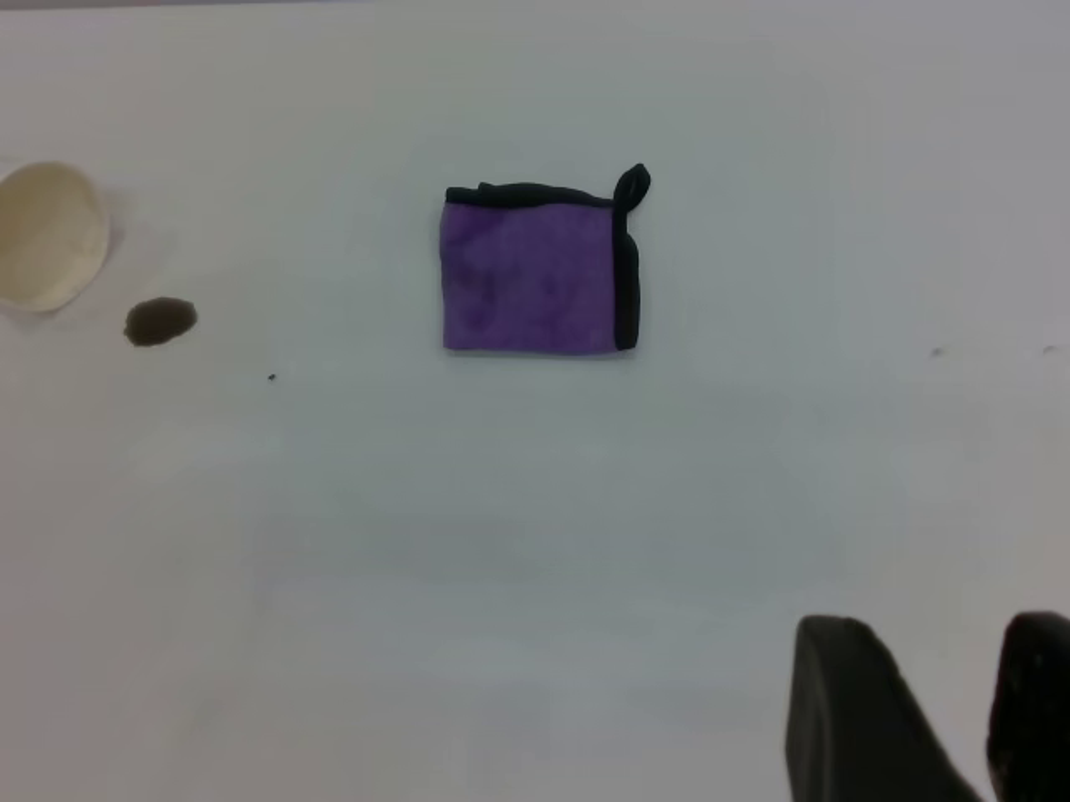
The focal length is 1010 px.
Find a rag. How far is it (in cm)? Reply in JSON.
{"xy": [535, 274], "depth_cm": 60.3}
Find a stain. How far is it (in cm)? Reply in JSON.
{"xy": [161, 321], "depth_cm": 60.4}
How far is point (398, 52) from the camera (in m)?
0.711
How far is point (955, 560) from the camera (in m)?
0.501
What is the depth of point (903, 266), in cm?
59.5
